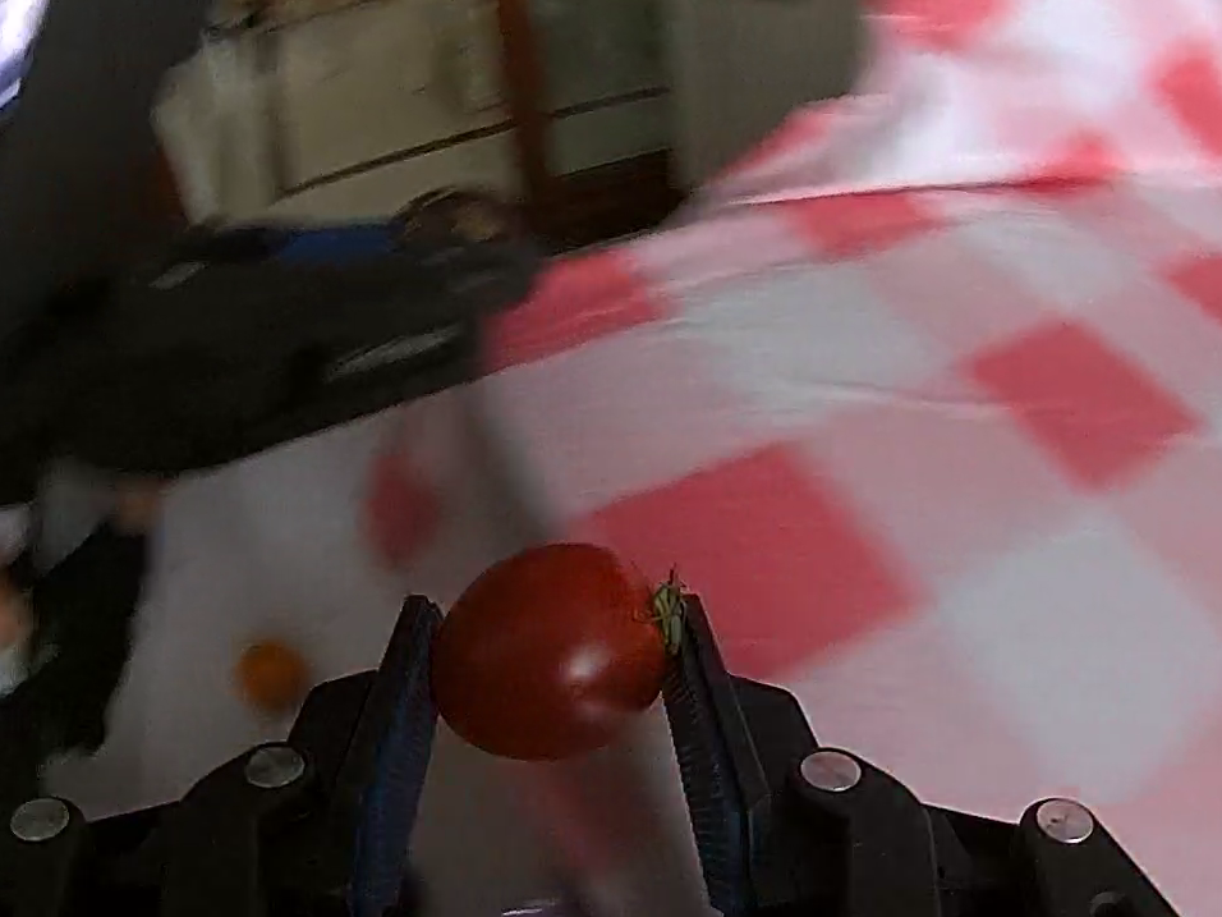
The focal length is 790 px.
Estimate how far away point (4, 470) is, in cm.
9.2
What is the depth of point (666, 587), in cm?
11.3
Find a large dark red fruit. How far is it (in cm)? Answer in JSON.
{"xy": [550, 649], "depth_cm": 10.1}
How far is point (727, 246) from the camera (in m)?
0.25
